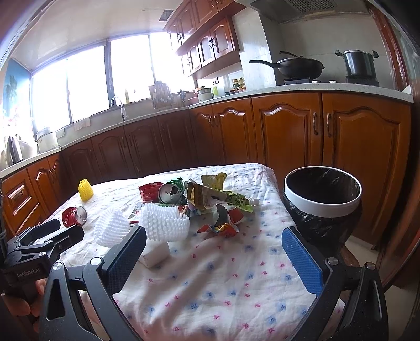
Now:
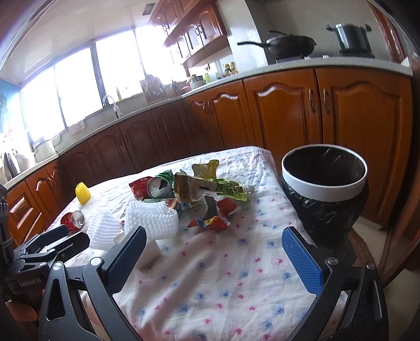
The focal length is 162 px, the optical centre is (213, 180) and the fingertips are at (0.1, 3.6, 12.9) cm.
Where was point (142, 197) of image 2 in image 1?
[151, 201]
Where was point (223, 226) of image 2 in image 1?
[232, 233]
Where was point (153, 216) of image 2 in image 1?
[169, 219]
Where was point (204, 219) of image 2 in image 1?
[215, 225]
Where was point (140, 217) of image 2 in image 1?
[155, 219]
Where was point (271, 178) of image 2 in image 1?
[274, 194]
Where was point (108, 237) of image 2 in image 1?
[117, 235]
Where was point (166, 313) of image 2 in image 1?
[176, 310]
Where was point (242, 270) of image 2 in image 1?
[248, 272]
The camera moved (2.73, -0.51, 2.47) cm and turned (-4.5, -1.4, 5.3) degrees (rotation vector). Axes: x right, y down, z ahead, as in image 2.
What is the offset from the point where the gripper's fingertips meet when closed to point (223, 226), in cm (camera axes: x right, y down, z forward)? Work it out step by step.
In image 1: (232, 233)
Lens distortion: small
With the camera's turn undone = (232, 233) rotated by (4.5, 1.4, -5.3) degrees = (240, 217)
Parallax in x = 240 − 223 = 17 px
Pixels from centre = 240 − 213 = 27 px
Depth = (focal length × move right − pixels from centre × move ahead) / parallax = (162 × 2.73 − 27 × 2.47) / 17 = (442.26 − 66.69) / 17 = 375.57 / 17 = 22.1 cm
Right of the camera ≈ 1.4 cm
Down from the camera ≈ 6.5 cm
Offset = (right, down, depth) − fingertips = (1.4, 6.5, 22.1) − (0.1, 3.6, 12.9) = (1.3, 2.9, 9.2) cm
Would closing now pinch that exact spot? no
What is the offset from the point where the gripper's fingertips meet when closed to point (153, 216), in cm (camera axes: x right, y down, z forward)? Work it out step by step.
In image 1: (169, 219)
Lens distortion: too large to triangulate
Estimated depth ≈ 21.2 cm
Right of the camera ≈ -8.4 cm
Down from the camera ≈ 5.2 cm
Offset = (right, down, depth) − fingertips = (-8.4, 5.2, 21.2) − (0.1, 3.6, 12.9) = (-8.5, 1.6, 8.3) cm
Would closing now pinch that exact spot? no
